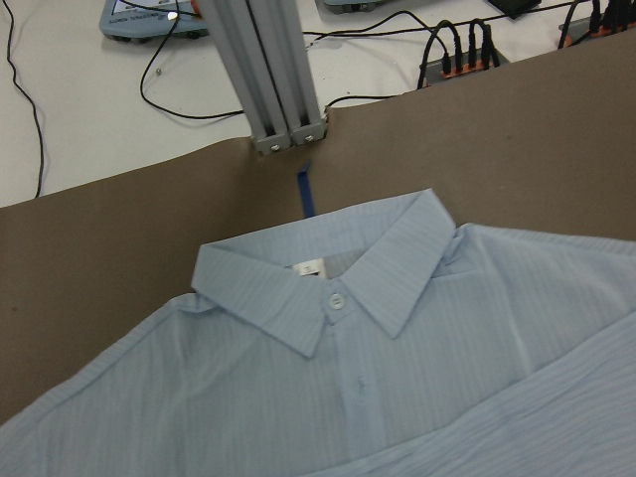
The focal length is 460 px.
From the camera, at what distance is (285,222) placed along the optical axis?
405 millimetres

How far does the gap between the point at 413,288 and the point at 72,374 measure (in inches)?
11.29

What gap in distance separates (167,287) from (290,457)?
0.174m

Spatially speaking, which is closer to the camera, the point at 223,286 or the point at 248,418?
the point at 248,418

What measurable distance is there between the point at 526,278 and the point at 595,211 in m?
0.082

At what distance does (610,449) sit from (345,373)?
0.178 meters

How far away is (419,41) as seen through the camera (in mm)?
608

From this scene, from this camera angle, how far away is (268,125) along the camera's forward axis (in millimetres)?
404

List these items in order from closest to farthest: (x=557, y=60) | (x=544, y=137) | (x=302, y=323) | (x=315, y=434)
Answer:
(x=315, y=434)
(x=302, y=323)
(x=544, y=137)
(x=557, y=60)

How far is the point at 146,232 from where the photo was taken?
425mm

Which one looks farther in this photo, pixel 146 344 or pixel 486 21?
pixel 486 21

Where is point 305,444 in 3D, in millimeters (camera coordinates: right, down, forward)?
(-10, 147, 326)

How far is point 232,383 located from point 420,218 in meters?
0.201

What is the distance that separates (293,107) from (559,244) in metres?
0.240

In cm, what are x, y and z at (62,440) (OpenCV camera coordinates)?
(-19.9, 15.7, 35.4)

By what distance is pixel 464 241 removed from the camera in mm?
369

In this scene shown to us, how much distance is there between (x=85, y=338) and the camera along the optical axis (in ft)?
1.276

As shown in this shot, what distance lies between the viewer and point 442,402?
0.322 m

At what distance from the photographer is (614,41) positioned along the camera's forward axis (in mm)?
429

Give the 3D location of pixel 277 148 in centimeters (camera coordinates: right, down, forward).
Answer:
(-3.8, -8.2, 42.5)

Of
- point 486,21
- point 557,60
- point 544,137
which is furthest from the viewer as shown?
point 486,21

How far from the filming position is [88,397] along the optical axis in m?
0.365

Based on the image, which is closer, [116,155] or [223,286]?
[223,286]
